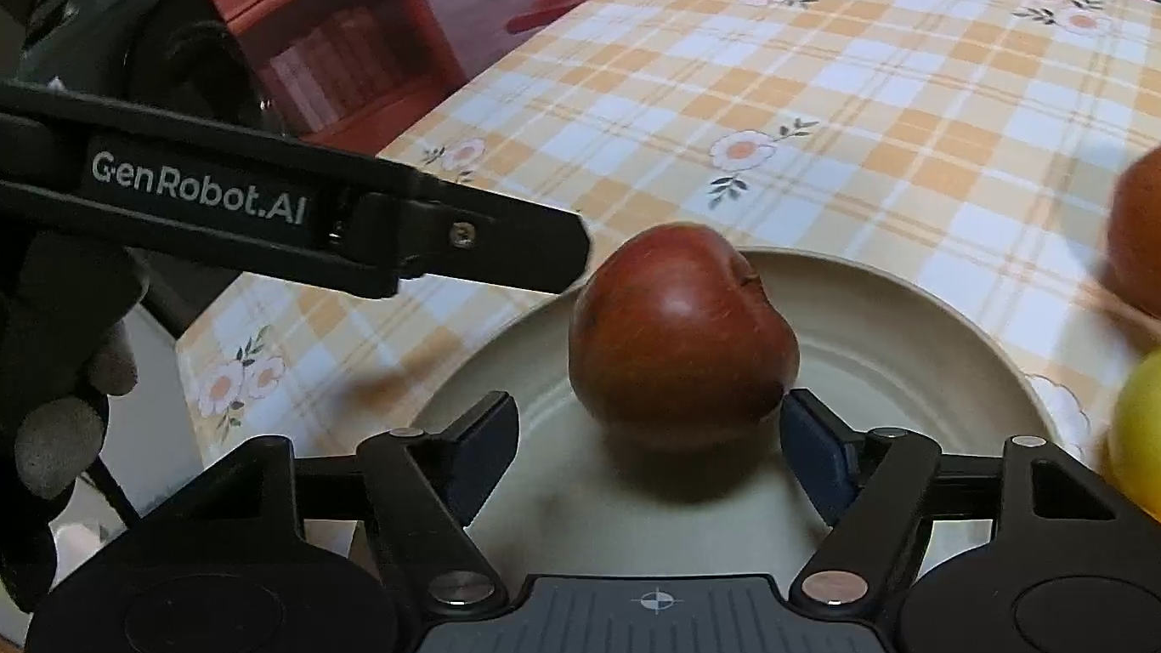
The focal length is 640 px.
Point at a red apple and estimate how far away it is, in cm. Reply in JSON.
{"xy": [680, 348], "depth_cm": 13.2}
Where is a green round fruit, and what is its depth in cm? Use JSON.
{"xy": [1157, 440], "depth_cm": 11.2}
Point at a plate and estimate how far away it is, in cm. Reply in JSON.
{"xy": [581, 505], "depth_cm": 18.0}
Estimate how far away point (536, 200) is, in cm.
30.7
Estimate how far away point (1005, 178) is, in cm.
23.0
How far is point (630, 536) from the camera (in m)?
0.17
